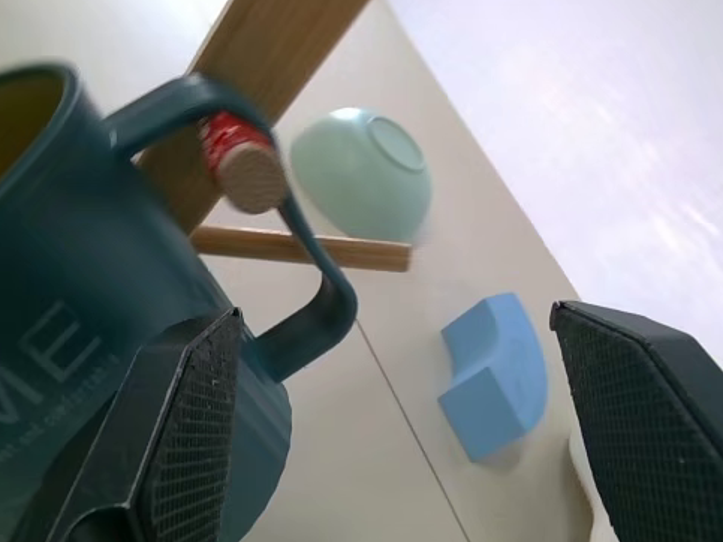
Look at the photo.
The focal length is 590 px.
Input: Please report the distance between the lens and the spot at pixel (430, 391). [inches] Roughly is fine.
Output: 15
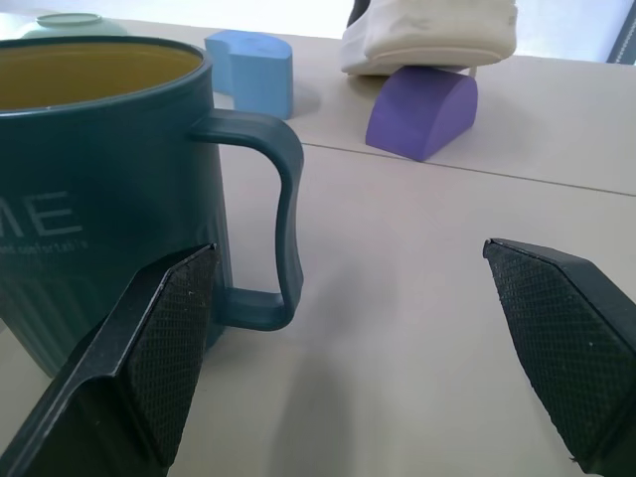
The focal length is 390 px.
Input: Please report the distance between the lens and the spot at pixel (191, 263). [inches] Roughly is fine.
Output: 3
